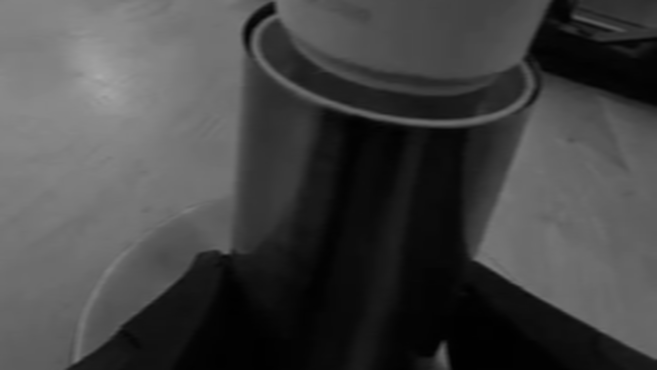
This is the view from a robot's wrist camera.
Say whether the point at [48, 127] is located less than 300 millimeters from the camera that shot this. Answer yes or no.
yes
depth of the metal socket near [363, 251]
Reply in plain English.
From the lens, the metal socket near [363, 251] is about 79 millimeters away.
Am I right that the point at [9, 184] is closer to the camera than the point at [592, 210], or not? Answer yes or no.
yes
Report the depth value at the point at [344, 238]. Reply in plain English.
The z-distance from the camera to the point at [344, 238] is 79 millimeters.
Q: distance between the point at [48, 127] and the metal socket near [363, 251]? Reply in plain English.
The direct distance between the point at [48, 127] and the metal socket near [363, 251] works out to 152 millimeters.
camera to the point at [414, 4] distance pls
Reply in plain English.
The range from the camera to the point at [414, 4] is 64 millimeters.
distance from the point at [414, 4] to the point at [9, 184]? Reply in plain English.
The point at [414, 4] and the point at [9, 184] sit about 144 millimeters from each other.
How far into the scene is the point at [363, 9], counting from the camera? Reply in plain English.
From the viewpoint of this photo, the point at [363, 9] is 66 millimeters away.
